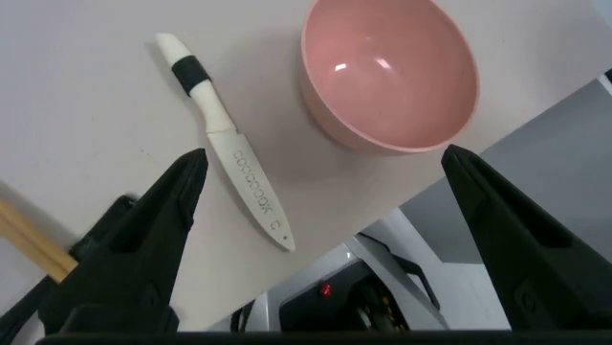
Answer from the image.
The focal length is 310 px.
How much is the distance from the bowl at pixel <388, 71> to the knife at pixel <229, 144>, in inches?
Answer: 7
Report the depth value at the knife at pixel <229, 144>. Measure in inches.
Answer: 10
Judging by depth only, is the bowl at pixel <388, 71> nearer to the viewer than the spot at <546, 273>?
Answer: No
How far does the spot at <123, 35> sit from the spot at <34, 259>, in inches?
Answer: 8
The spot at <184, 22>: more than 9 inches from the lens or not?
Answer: Yes
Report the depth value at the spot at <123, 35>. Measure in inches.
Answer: 11
